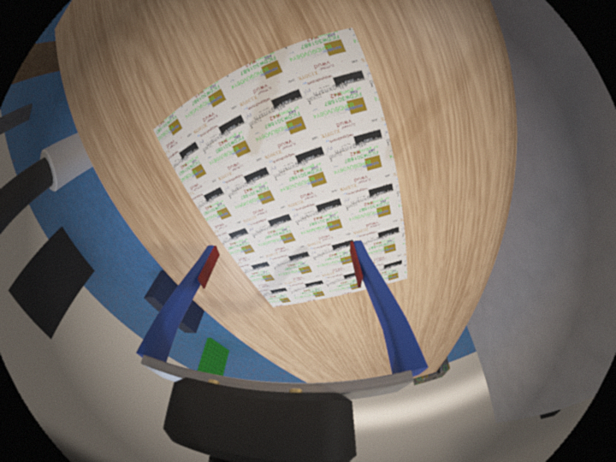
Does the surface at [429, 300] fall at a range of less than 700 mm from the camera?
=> yes
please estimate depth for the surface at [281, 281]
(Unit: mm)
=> 274
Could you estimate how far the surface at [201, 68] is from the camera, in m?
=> 0.123
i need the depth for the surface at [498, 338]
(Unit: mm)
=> 460
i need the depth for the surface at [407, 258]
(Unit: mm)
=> 241
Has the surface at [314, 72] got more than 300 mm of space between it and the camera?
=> no
